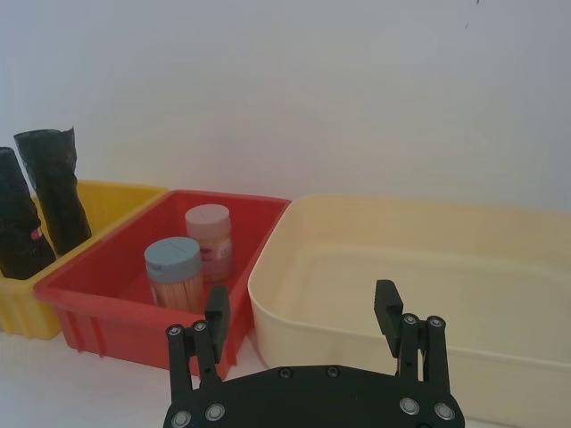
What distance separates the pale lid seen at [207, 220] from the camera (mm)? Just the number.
383
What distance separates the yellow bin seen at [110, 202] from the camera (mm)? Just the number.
523
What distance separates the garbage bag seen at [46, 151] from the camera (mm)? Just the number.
402
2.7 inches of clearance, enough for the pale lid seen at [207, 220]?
yep
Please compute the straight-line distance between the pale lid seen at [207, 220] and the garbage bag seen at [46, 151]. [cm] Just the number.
20.7
